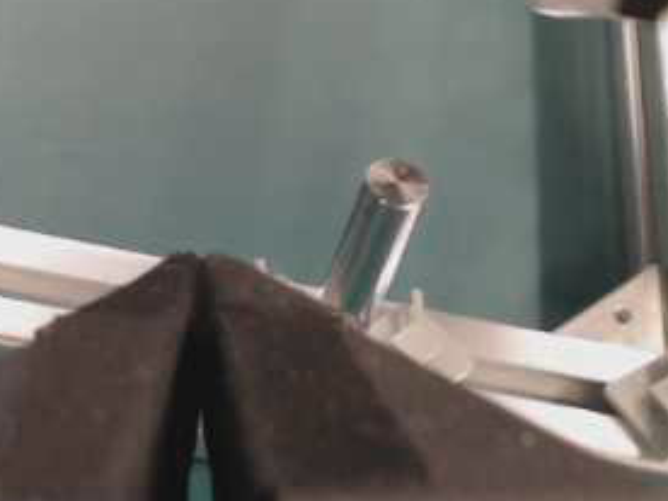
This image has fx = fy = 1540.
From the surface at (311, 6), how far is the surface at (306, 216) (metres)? about 0.08 metres
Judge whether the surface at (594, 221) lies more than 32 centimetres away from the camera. yes
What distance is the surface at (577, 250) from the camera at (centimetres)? about 39 centimetres
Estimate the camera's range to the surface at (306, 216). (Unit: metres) about 0.38 metres
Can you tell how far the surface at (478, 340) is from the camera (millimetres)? about 331 millimetres
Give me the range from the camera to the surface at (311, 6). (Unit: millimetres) about 424 millimetres
